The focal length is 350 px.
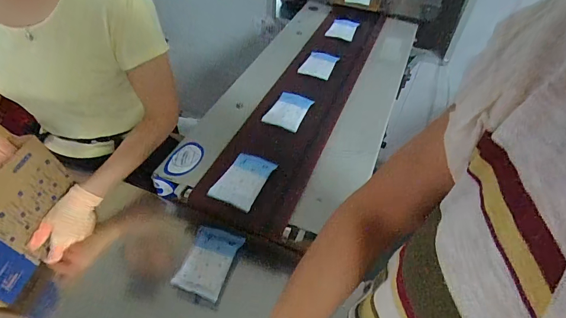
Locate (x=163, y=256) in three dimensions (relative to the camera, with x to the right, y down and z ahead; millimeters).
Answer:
(-355, 292, 1039)

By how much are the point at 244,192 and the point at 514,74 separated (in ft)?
1.707

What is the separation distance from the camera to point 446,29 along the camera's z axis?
1337mm

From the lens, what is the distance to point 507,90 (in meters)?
0.232

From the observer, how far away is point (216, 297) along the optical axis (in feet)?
2.014

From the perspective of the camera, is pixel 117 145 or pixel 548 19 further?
pixel 117 145

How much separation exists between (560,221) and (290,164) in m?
0.732

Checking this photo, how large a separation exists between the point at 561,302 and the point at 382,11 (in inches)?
53.81

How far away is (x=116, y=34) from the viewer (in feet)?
2.105

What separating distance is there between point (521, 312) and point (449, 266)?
1.95 inches

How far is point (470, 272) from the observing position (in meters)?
0.224

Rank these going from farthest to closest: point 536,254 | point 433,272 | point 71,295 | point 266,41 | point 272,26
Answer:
point 266,41
point 272,26
point 71,295
point 433,272
point 536,254

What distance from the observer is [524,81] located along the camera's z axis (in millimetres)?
224

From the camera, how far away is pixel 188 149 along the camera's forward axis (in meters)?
0.766

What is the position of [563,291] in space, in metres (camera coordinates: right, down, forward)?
(0.144, 0.068, 0.179)

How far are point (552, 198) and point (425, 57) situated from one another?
1338mm

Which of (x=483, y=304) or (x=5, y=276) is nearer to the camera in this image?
(x=483, y=304)

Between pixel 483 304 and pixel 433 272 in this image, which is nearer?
pixel 483 304

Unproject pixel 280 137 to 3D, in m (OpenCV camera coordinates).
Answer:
(-0.005, -0.052, 0.844)

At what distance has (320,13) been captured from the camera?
134.0cm

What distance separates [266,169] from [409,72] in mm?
936

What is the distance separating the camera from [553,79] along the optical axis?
8.34 inches

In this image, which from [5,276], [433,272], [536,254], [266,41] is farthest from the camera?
[266,41]
